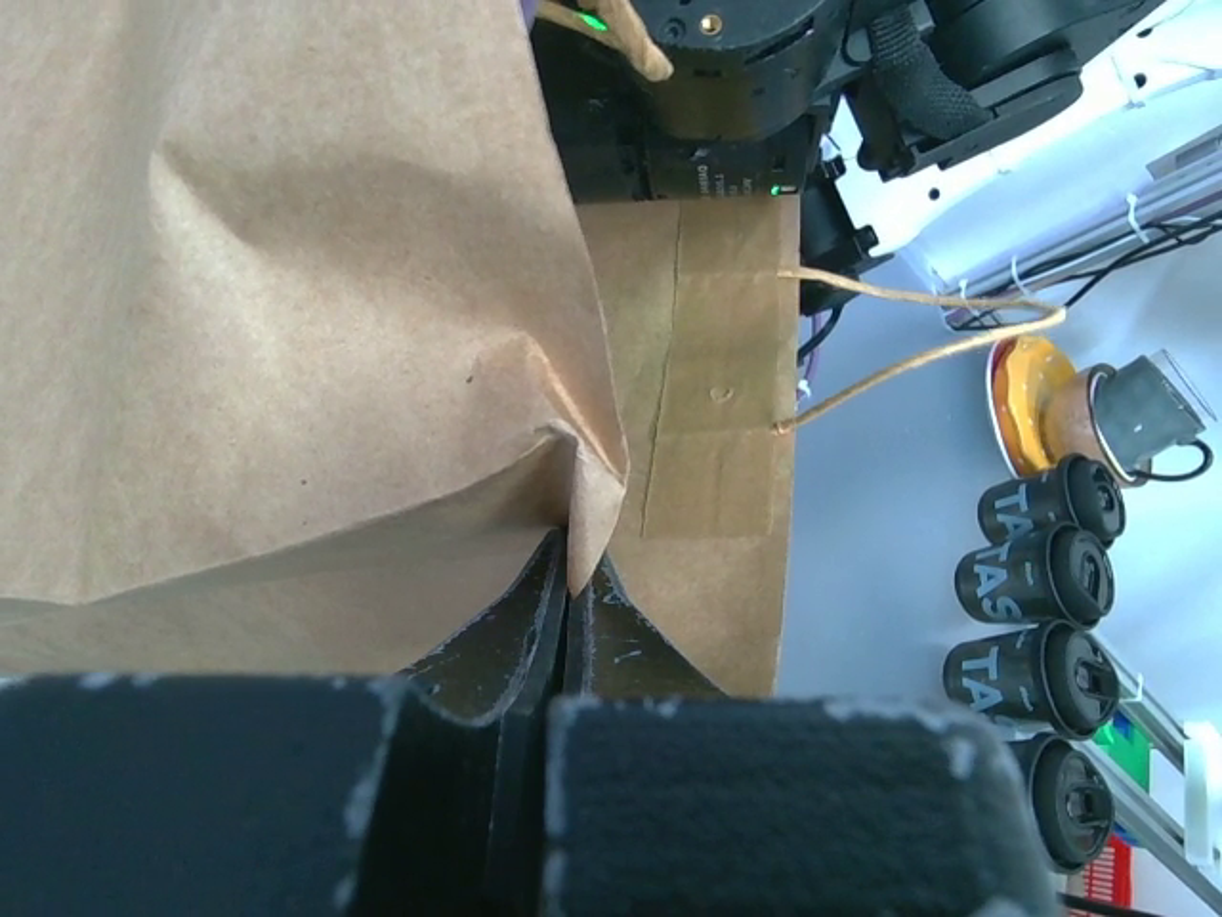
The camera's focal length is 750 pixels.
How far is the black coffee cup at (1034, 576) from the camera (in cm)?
64.3
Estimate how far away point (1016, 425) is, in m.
0.74
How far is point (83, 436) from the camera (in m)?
0.14
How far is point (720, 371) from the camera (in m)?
0.24
